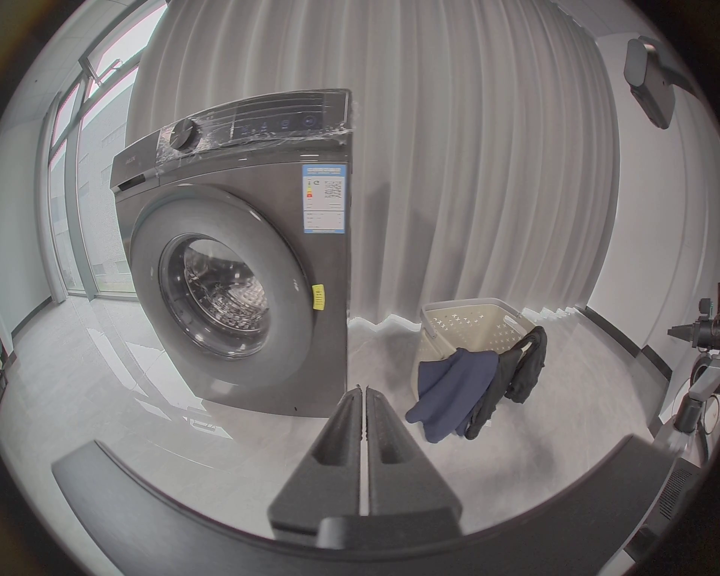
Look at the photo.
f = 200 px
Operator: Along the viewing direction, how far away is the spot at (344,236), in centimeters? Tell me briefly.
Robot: The estimated depth of the spot at (344,236) from the camera is 31.8 cm.
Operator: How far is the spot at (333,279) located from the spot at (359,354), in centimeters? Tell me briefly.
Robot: Measured point to point, the spot at (333,279) and the spot at (359,354) are 61.8 cm apart.
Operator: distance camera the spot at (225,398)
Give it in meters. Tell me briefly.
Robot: The range from the camera to the spot at (225,398) is 0.534 m.
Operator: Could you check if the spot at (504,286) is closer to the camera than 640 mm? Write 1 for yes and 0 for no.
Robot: 0
